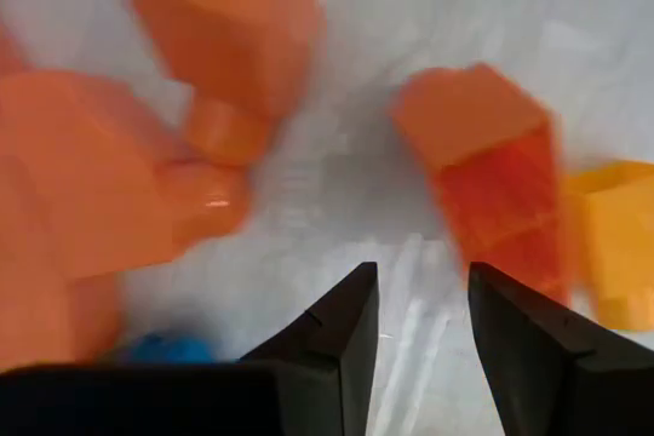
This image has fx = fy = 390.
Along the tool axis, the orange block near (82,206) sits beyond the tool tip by 0.9 inches.
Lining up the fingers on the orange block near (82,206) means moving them 4.2 inches left and 0.6 inches up.
